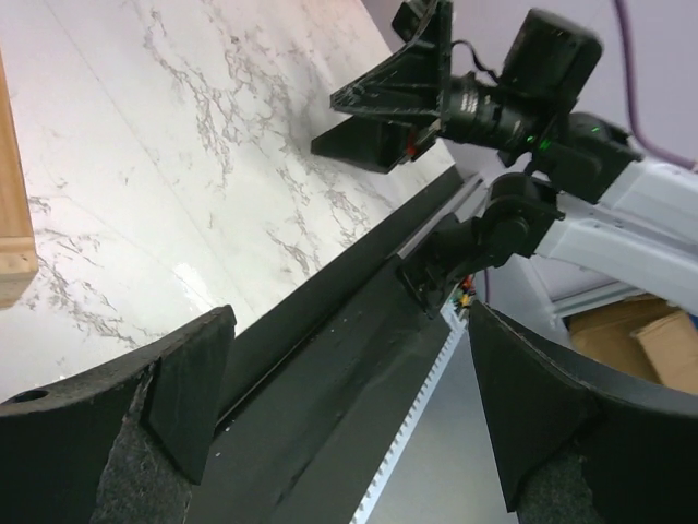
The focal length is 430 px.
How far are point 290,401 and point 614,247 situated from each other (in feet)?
1.137

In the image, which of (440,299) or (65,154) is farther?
(440,299)

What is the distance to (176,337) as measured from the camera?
0.365ft

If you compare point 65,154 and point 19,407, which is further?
point 65,154

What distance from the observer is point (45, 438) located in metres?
0.060

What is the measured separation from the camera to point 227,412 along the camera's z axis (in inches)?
10.74

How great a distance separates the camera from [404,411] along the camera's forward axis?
15.26 inches

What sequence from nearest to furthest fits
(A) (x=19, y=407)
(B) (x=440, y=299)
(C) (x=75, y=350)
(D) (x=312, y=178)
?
(A) (x=19, y=407), (C) (x=75, y=350), (D) (x=312, y=178), (B) (x=440, y=299)

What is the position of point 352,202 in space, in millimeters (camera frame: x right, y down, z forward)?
(-3, -65, 457)

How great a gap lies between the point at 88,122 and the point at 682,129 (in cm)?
74.4

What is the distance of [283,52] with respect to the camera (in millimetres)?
464

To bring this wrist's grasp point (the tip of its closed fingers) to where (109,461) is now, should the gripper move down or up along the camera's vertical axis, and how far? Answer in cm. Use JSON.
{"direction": "down", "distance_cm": 1.7}

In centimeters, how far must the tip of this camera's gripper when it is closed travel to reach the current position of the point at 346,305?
23.8

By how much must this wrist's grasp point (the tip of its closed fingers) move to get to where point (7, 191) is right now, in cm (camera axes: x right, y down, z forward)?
(-14.6, -4.9, 2.9)

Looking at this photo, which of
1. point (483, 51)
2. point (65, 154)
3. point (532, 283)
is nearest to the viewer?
point (65, 154)

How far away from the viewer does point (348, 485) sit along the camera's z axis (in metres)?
0.312

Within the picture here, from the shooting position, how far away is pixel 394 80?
1.083 feet

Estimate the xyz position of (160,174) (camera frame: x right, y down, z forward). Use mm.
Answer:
(-136, -63, 298)

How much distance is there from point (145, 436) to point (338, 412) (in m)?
0.257

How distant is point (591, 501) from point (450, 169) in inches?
26.30

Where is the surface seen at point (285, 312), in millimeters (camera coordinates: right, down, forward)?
(-55, 39, 337)

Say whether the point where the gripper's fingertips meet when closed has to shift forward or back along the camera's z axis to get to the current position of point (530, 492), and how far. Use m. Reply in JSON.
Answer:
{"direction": "back", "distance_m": 0.052}

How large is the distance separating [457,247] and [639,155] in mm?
192

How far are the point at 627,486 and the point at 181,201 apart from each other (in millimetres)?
299

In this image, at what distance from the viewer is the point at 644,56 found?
0.606 metres

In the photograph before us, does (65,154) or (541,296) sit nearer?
(65,154)

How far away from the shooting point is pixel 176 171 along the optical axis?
12.09 inches
